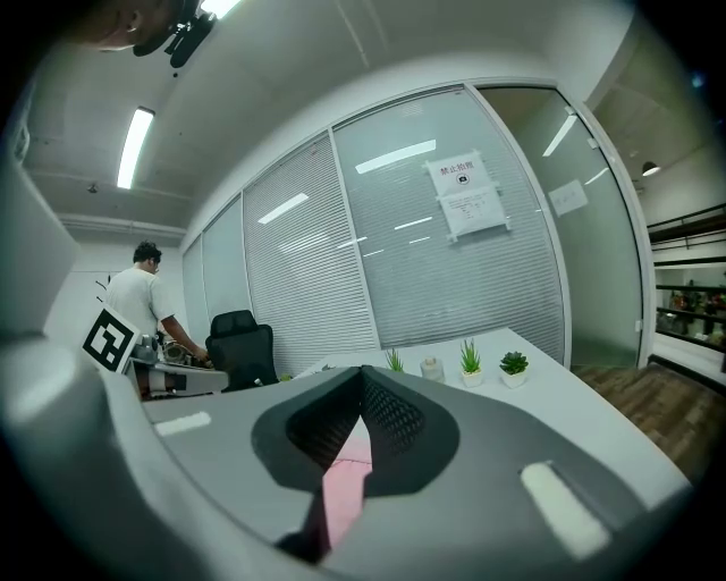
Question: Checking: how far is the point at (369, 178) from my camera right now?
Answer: Approximately 0.980 meters.

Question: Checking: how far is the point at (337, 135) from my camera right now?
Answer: Approximately 1.052 meters.

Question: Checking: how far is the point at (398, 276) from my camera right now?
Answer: Approximately 0.935 meters.

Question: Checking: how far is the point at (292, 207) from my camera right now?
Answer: Approximately 1.199 meters.

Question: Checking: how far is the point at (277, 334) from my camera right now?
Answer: Approximately 1.277 meters.

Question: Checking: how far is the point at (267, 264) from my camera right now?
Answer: Approximately 1.300 meters.

